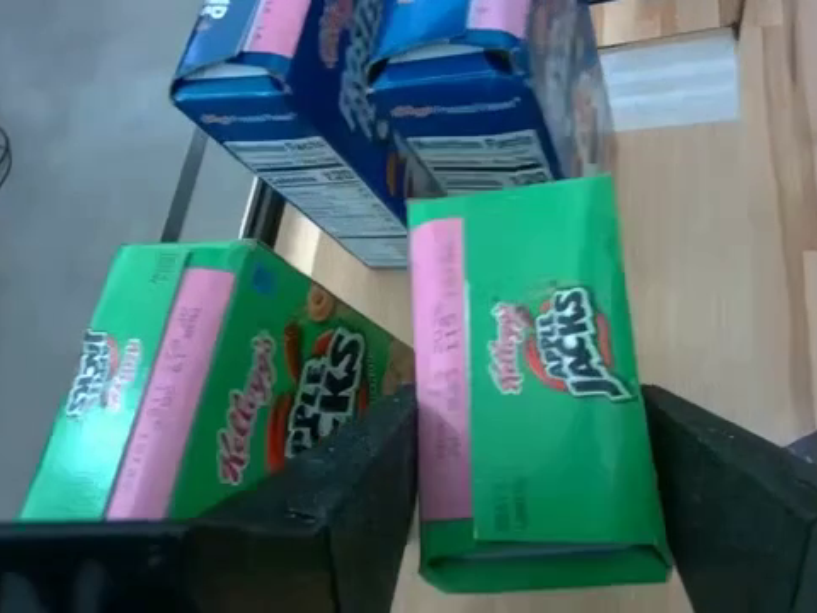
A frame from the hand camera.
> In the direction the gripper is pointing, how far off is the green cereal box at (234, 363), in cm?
1.7 cm.
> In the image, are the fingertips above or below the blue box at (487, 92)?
Below.
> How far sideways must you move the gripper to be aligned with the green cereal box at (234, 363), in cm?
Left by 6.6 cm.
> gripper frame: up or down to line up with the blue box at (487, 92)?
Up.
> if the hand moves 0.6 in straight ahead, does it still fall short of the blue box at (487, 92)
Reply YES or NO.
YES.
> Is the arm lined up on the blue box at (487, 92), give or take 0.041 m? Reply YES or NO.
NO.
